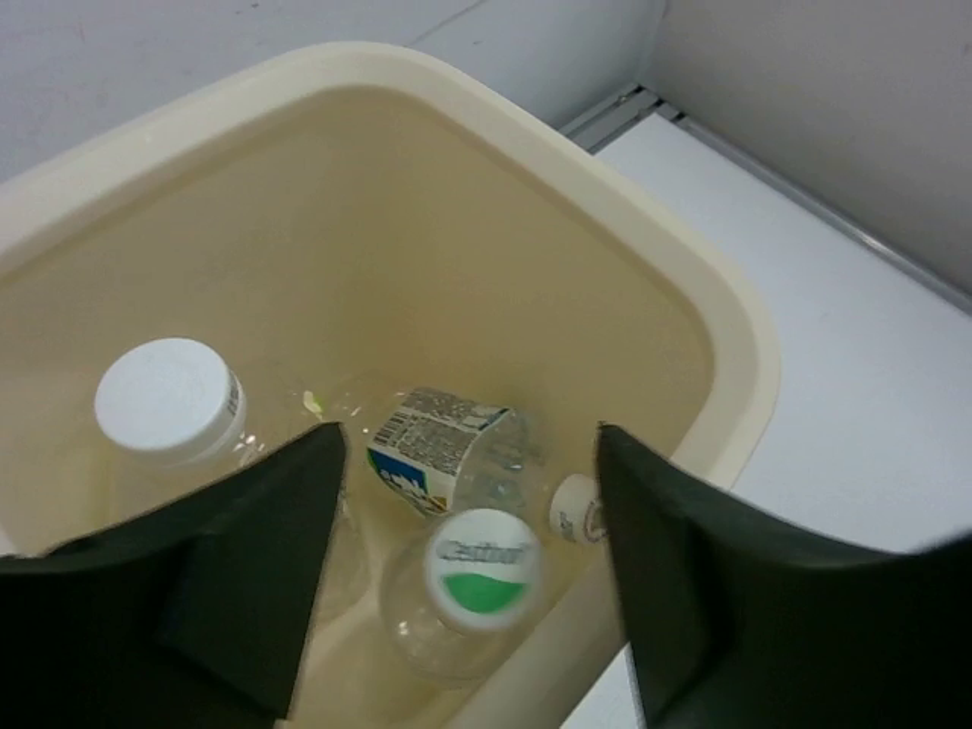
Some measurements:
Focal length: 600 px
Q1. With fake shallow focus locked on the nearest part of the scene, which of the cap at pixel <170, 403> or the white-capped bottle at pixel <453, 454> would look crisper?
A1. The cap.

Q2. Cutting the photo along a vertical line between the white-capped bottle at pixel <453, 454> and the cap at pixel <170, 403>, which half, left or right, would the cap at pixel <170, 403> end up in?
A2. Left.

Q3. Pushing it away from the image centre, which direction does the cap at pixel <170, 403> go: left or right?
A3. Left.

